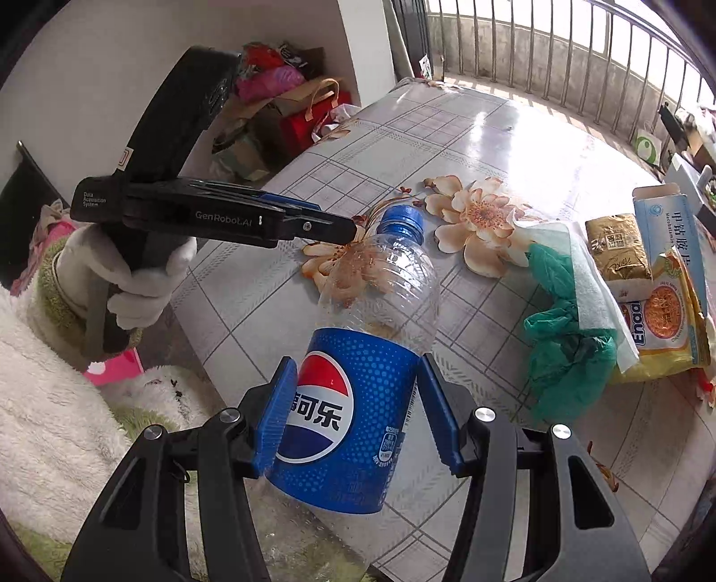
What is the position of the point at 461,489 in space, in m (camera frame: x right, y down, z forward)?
(0.062, 0.114, 0.124)

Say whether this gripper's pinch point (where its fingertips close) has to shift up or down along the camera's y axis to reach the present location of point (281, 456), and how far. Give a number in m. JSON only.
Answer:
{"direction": "down", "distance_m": 0.031}

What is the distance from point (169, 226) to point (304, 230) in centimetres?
7.5

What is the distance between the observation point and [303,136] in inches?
40.05

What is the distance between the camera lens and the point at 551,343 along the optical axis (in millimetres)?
122

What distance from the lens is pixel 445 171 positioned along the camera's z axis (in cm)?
25.9

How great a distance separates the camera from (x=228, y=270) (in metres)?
0.240

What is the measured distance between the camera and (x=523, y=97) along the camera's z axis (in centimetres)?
132.9

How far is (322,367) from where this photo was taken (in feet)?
0.359

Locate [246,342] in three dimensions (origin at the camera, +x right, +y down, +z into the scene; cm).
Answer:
(-8.5, 3.6, 20.0)

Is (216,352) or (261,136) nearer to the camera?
(216,352)

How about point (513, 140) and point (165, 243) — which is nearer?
point (165, 243)

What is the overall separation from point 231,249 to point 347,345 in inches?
7.81

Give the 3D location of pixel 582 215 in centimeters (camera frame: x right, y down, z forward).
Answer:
(23.1, -8.2, 20.0)

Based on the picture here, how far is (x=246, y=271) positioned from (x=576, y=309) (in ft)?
0.830

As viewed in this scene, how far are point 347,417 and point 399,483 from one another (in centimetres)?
7.7

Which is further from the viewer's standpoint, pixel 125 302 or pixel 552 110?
pixel 552 110

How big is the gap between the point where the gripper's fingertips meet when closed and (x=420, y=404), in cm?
5.5

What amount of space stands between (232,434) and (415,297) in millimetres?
91

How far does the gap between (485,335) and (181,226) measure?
18.8 centimetres

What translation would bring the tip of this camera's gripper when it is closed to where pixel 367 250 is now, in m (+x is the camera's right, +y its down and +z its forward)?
(0.005, -0.059, 0.004)

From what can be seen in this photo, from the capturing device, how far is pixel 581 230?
7.40 inches

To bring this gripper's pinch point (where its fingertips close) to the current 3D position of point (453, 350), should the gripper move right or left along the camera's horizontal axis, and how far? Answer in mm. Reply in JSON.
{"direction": "right", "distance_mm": 63}

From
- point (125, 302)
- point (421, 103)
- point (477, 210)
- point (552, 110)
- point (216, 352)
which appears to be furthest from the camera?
point (552, 110)

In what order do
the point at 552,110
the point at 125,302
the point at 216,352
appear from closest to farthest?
the point at 125,302 < the point at 216,352 < the point at 552,110

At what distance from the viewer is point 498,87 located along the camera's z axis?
4.741 ft

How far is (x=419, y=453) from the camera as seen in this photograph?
0.141 metres
